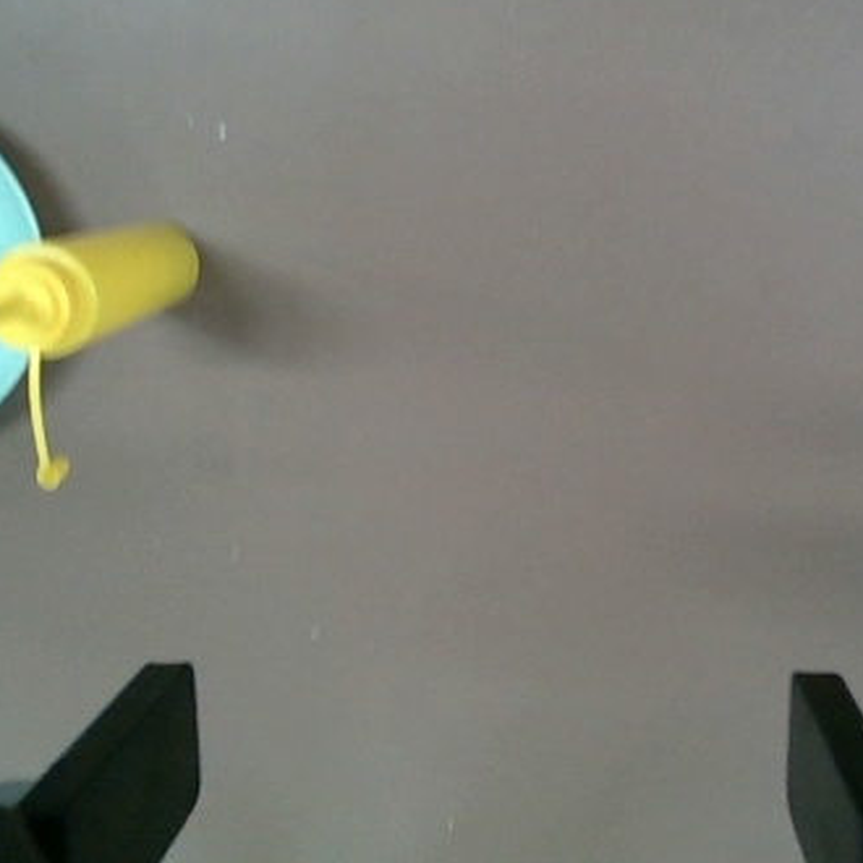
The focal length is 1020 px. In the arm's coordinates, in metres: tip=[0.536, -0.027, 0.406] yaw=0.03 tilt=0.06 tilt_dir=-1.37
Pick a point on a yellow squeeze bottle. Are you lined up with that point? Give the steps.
Yellow squeeze bottle: at (58, 294)
Where the gripper would land: (534, 306)
Error right in the picture ≈ -0.193 m
Error up in the picture ≈ 0.031 m
Picture right, in the arm's axes = (cos(yaw), sin(yaw)) = (cos(0.03), sin(0.03)) = (1.000, 0.030)
Picture up, in the arm's axes = (-sin(yaw), cos(yaw)) = (-0.030, 1.000)
Move = error right × picture right + error up × picture up = -0.193 × (1.000, 0.030) + 0.031 × (-0.030, 1.000) = (-0.194, 0.025) m
Goal = tip + move = (0.536, -0.027) + (-0.194, 0.025) = (0.342, -0.002) m
Distance to move = √((-0.194)² + 0.025²) = 0.196 m
Lined up (within 0.02 m)? 0.196 ≥ 0.02, so no
